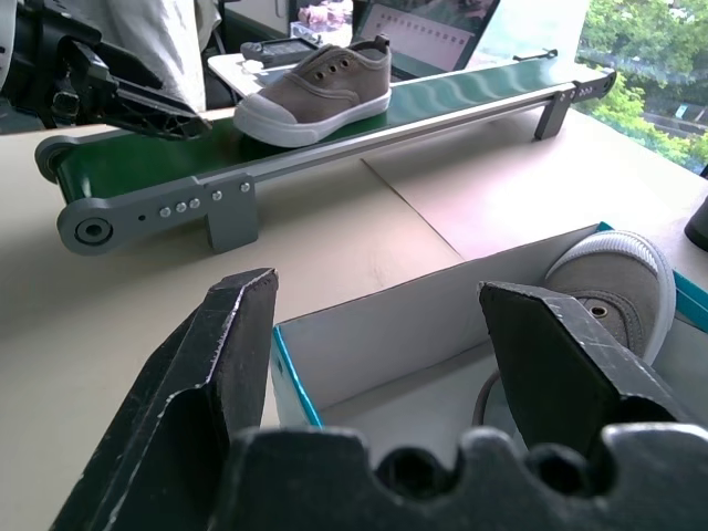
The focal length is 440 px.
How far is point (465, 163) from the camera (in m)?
0.521
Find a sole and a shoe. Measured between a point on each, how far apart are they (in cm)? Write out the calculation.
Sole: at (267, 129), depth ≈ 35.8 cm
Shoe: at (337, 87), depth ≈ 38.6 cm
Gap in the image plane ≈ 7.3 cm
Depth gap = 38.6 - 35.8 = 2.8 cm
Total distance = sqrt(gap in the image plane^2 + depth gap^2) = sqrt(7.3^2 + 2.8^2) = 7.8 cm
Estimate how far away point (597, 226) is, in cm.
28.9
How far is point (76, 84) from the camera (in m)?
0.241
